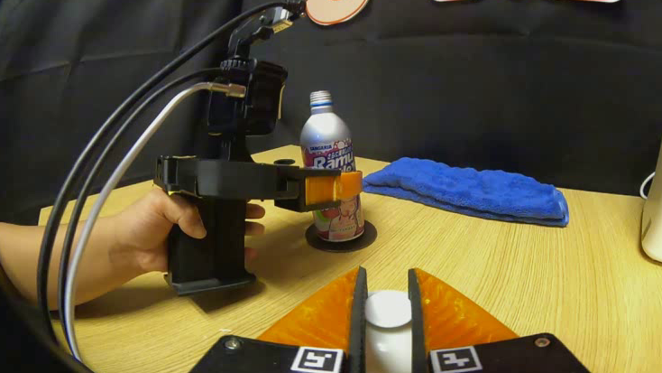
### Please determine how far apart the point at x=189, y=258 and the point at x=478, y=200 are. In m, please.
approximately 0.358 metres

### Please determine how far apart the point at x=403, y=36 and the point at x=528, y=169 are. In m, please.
approximately 0.369 metres

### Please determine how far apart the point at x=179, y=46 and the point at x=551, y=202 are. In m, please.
approximately 1.120 metres

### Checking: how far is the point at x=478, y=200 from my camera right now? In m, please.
approximately 0.363 metres

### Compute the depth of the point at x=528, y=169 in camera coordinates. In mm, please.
approximately 406 millimetres

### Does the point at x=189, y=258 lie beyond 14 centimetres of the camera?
yes

